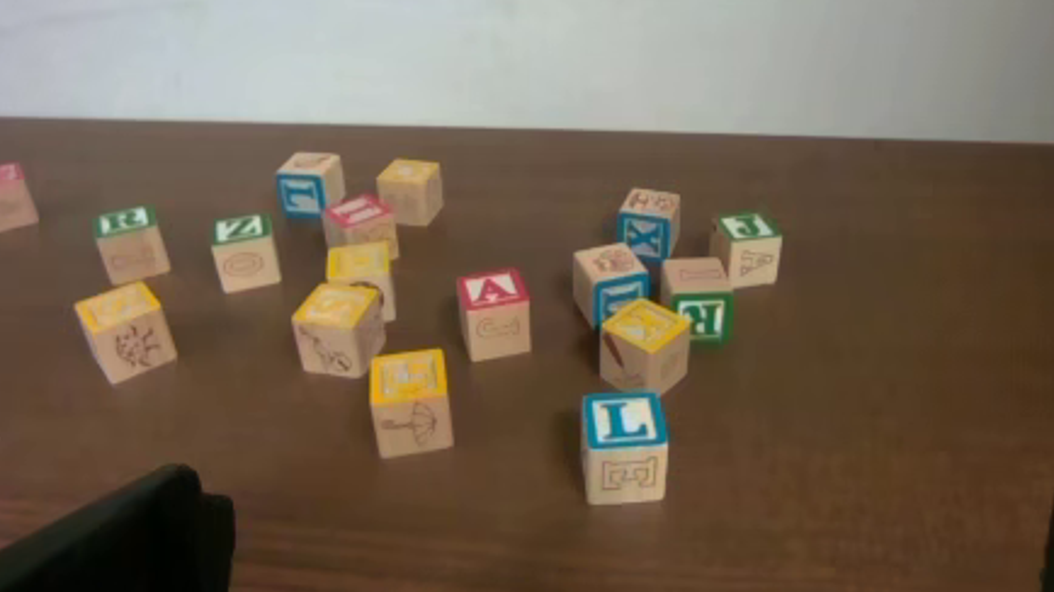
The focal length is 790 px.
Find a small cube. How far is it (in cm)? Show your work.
Location: (120, 314)
Opposite edges: (111, 291), (143, 373)
Apparent span = √((143 - 111)² + (373 - 291)²) = 88 px
Actual span ≈ 4.1 cm
Distance from the camera = focal length · actual span / apparent span = 790 · 4.1 / 88 = 36.8 cm
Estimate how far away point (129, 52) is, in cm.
61.2
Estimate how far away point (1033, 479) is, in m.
0.320
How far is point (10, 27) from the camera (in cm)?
60.5
